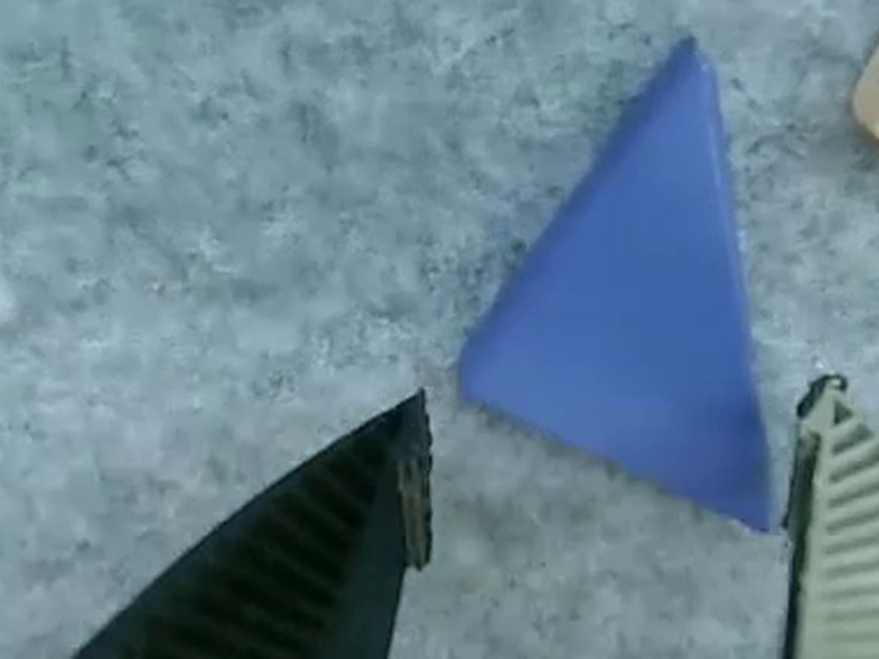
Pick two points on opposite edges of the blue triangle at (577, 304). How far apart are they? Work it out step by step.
True span ≈ 3.0 cm
Edge pixels: (484, 316), (743, 283)
Span in the image = √((743 − 484)² + (316 − 283)²) = 261 px
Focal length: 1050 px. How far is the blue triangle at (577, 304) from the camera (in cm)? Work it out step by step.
Distance = focal length × true span / span in the image = 1050 × 3.0 / 261 = 12.1 cm
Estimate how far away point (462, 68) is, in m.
0.11
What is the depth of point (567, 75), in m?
0.11
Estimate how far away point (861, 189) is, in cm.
11.9
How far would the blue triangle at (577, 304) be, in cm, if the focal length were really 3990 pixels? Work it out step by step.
Distance = focal length × true span / span in the image = 3990 × 3.0 / 261 = 45.9 cm
